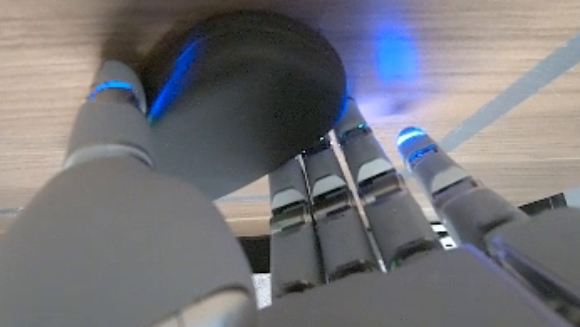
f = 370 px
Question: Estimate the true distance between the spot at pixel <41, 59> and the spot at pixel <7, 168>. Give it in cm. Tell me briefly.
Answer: Just about 13.3 centimeters.

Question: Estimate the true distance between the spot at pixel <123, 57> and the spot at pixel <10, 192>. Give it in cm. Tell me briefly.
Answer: 20.8 centimeters

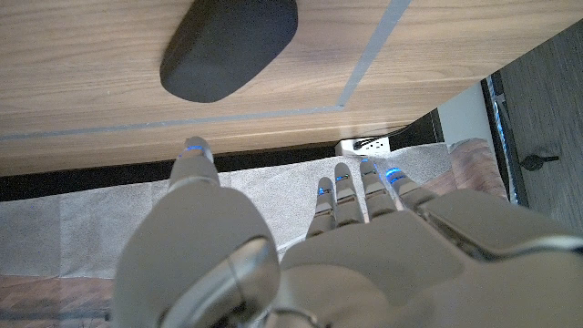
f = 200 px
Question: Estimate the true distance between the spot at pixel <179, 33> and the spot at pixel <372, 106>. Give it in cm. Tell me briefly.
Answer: Just about 32.1 centimeters.

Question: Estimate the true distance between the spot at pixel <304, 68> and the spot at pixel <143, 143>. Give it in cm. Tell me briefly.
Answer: 39.3 centimeters

